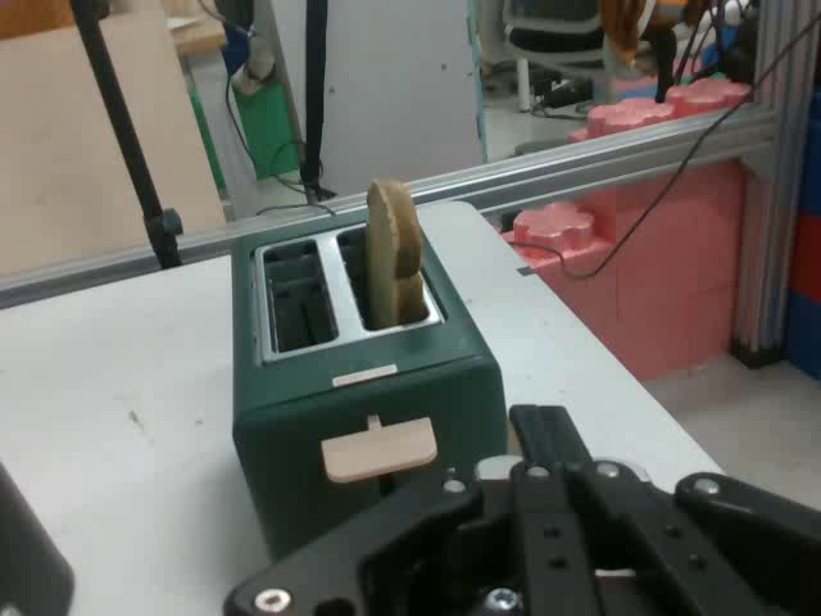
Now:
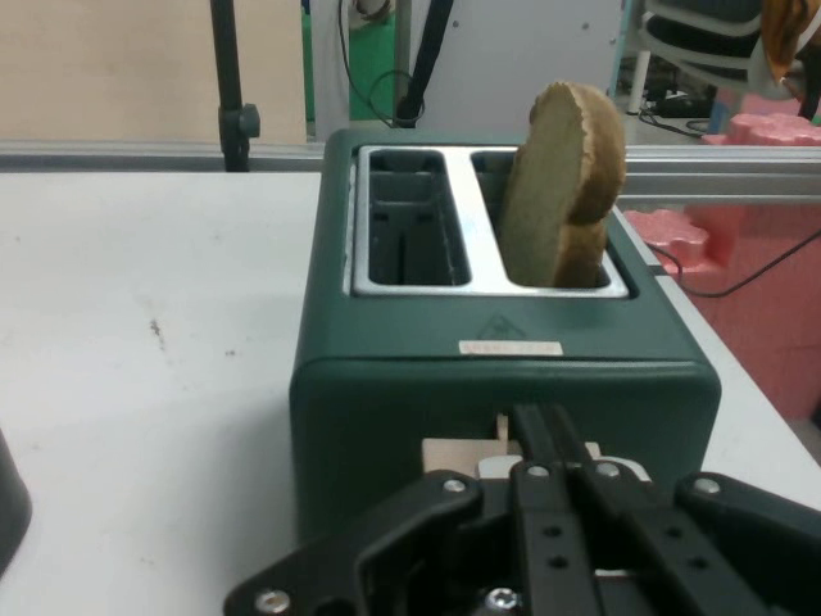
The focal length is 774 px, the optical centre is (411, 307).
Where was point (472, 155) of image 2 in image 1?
[337, 236]
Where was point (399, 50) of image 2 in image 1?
[289, 120]
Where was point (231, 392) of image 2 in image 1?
[205, 452]
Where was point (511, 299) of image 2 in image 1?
[365, 342]
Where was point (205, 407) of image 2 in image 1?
[187, 468]
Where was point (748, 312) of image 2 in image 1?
[646, 274]
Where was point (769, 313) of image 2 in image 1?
[664, 271]
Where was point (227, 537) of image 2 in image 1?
[225, 557]
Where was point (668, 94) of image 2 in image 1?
[554, 85]
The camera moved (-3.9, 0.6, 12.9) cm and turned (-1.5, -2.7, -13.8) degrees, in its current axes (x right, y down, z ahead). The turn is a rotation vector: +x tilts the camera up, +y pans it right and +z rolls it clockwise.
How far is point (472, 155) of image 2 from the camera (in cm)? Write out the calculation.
In image 1: (337, 236)
Lens distortion: small
Corrected for the turn = (337, 236) rotated by (1.5, 2.7, 13.8) degrees = (395, 205)
Parallax in x = 395 - 472 = -77 px
Pixels from centre = 395 - 411 = -16 px
Depth = (focal length * move right - pixels from centre * move ahead) / parallax = (774 * (-3.9) - (-16) * 12.9) / (-77) = (-3018.6 - (-206.4)) / (-77) = -2812.2 / (-77) = 36.5 cm
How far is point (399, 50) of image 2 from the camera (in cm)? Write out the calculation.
In image 1: (289, 120)
Lens distortion: small
Corrected for the turn = (289, 120) rotated by (1.5, 2.7, 13.8) degrees = (376, 80)
Parallax in y = 80 - 50 = 30 px
Pixels from centre = 80 - 307 = -227 px
Depth = (focal length * move down - pixels from centre * move ahead) / parallax = (774 * 0.6 - (-227) * 12.9) / 30 = (464.4 - (-2928.3)) / 30 = 3392.7 / 30 = 113.1 cm
